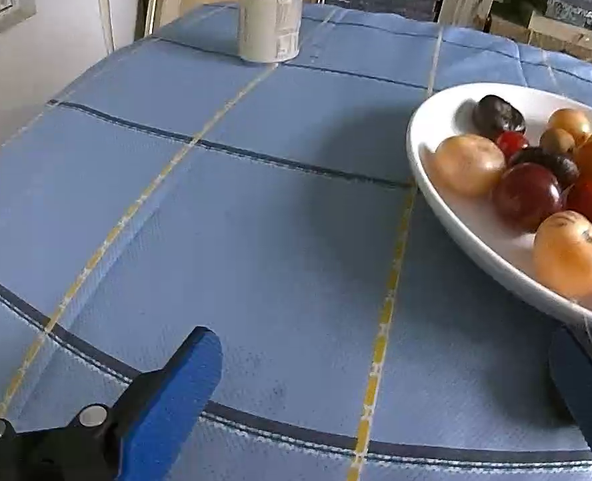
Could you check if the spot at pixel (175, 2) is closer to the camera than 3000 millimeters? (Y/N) Y
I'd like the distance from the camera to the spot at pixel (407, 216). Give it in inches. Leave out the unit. 9.4
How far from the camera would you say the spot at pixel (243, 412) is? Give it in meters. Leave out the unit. 0.160
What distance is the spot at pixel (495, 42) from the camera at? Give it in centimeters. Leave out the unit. 49.0
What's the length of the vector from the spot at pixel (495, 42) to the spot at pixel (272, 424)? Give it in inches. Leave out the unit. 22.5
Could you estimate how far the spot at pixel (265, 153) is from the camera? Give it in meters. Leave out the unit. 0.283
